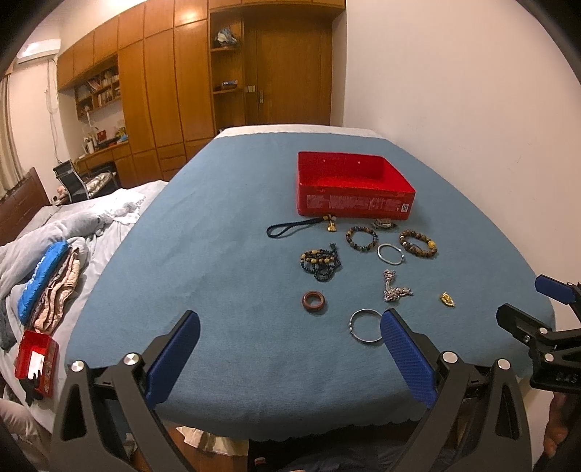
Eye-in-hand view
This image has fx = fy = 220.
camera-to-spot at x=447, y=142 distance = 668 millimeters.
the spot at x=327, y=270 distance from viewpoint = 324 millimeters.
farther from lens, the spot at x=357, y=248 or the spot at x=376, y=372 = The spot at x=357, y=248.
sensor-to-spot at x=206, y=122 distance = 1939 millimeters.
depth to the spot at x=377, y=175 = 595 millimeters.
